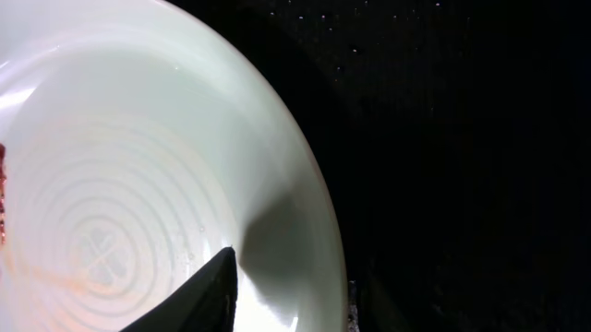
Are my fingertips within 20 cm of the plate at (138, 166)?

Yes.

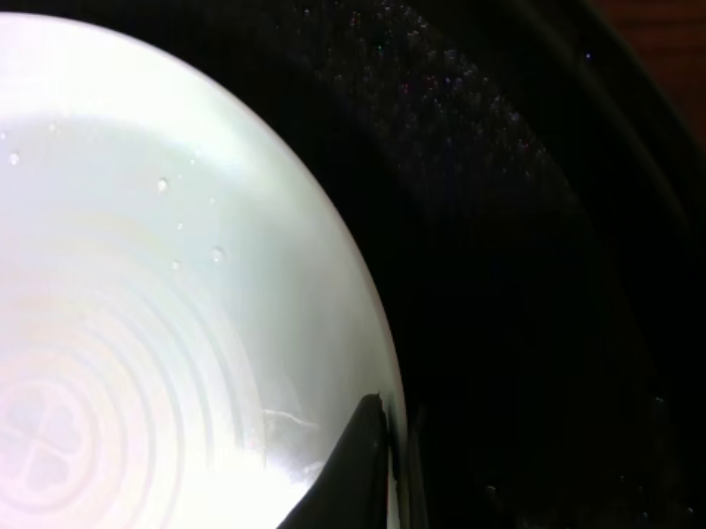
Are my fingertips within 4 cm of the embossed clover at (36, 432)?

No.

